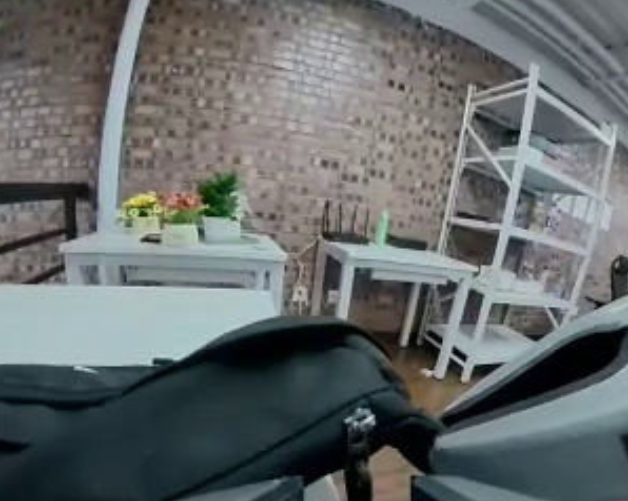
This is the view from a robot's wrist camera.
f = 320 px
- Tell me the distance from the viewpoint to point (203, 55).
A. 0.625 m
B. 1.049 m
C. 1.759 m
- C.
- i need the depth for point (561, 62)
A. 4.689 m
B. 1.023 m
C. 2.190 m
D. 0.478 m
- C.
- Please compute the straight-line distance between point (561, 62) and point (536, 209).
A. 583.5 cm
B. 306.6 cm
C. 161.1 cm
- C.
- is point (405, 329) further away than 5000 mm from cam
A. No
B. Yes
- A.
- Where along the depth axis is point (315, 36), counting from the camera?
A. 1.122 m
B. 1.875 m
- B.
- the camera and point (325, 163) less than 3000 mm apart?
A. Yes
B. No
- A.
